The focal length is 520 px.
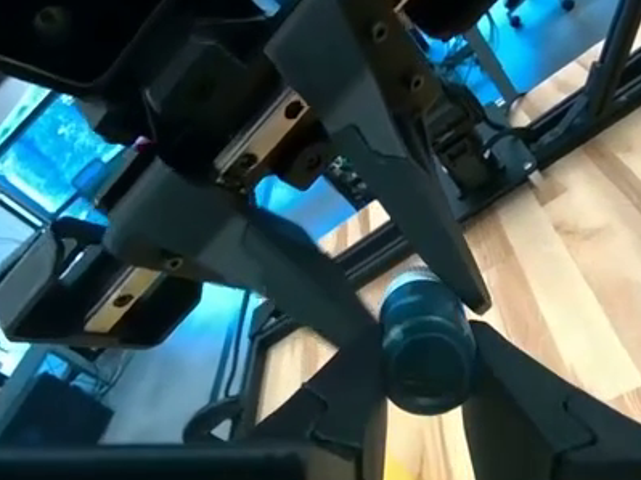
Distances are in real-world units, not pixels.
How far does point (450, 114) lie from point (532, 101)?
8.47 inches

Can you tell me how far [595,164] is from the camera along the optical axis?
0.507 metres

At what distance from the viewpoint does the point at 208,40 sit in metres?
0.141

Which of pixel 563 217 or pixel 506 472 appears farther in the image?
pixel 563 217

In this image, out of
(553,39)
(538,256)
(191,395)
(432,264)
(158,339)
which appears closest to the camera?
(432,264)

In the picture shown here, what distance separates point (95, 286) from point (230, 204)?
0.209 feet

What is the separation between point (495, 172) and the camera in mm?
575

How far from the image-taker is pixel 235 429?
61.6 centimetres

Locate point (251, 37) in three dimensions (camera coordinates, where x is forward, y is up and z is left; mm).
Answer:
(146, 55, 18)

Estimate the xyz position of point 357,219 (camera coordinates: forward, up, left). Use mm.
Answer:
(804, 32, -59)

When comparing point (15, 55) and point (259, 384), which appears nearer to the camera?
point (15, 55)

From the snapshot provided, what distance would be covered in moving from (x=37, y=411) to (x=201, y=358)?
1084 millimetres

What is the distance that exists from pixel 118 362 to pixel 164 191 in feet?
14.447

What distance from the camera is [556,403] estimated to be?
65 millimetres

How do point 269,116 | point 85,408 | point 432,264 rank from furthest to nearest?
1. point 85,408
2. point 269,116
3. point 432,264

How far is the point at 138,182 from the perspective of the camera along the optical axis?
0.459ft

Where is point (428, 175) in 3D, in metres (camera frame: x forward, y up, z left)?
(0.124, 0.016, -0.026)

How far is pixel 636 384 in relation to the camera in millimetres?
325

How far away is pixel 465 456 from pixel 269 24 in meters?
0.357

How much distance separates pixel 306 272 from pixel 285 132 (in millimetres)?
51

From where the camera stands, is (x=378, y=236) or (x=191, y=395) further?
(x=191, y=395)

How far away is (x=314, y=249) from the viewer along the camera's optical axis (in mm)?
154

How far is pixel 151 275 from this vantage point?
174 mm
